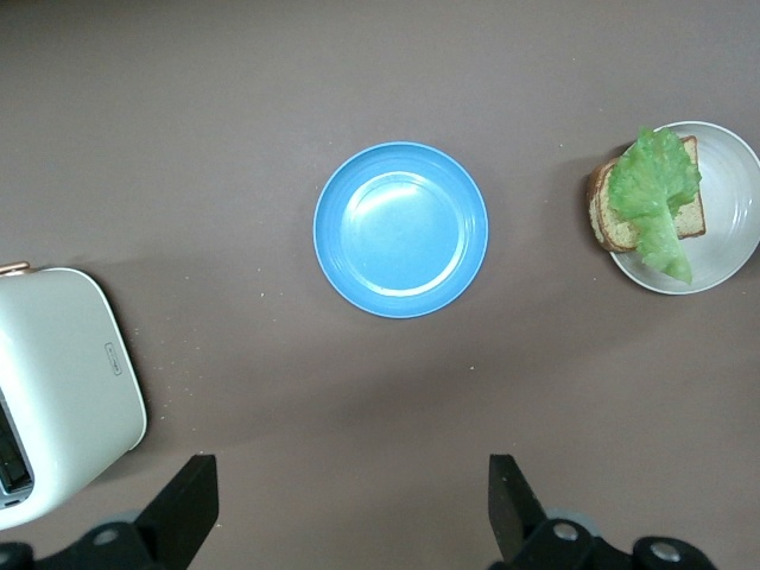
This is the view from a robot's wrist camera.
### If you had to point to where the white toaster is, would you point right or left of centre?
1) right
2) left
2

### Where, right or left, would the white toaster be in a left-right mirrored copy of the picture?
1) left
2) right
2

